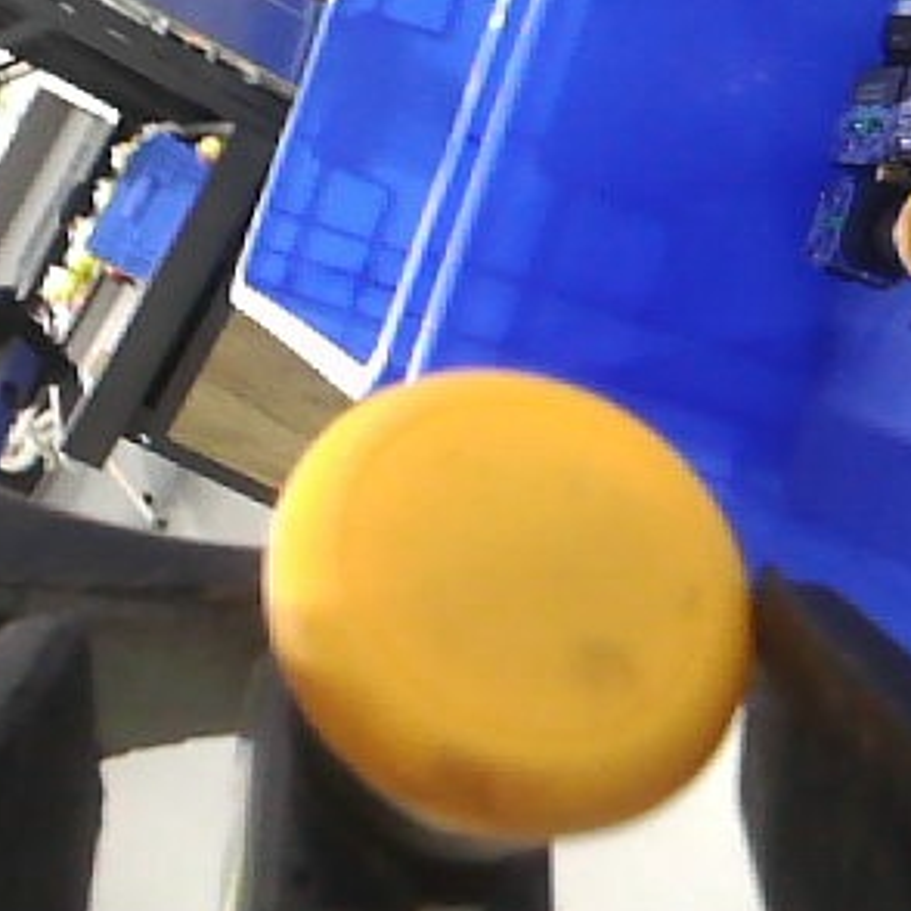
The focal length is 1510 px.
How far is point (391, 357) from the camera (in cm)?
62.7
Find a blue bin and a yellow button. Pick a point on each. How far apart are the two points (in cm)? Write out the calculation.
Blue bin: pixel (345, 252), depth: about 104.1 cm
Yellow button: pixel (509, 618), depth: about 10.9 cm
Offset across the image: about 7.5 cm
Depth offset = 104.1 - 10.9 = 93.2 cm
Total distance = sqrt(offset across the image^2 + depth offset^2) = sqrt(7.5^2 + 93.2^2) = 93.5 cm
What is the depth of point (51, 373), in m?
0.221
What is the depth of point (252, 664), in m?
0.155
